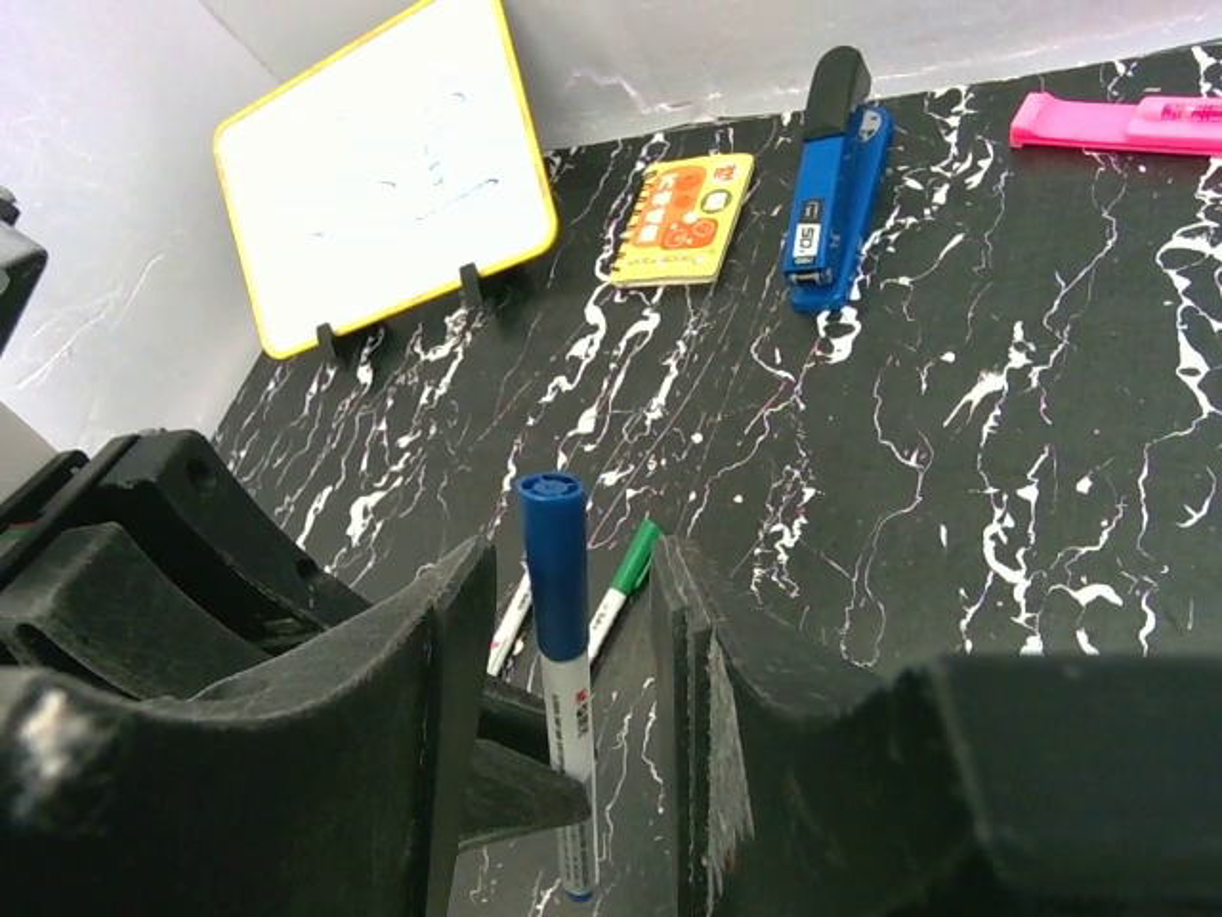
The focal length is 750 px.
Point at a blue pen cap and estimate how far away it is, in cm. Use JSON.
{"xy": [554, 497], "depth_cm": 13.1}
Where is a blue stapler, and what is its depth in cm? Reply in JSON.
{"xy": [846, 132], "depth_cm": 41.1}
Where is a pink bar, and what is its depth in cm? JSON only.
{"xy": [1177, 125], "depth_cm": 35.5}
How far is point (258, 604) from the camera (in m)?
0.157
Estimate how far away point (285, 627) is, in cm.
16.1
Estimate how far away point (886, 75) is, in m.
0.477
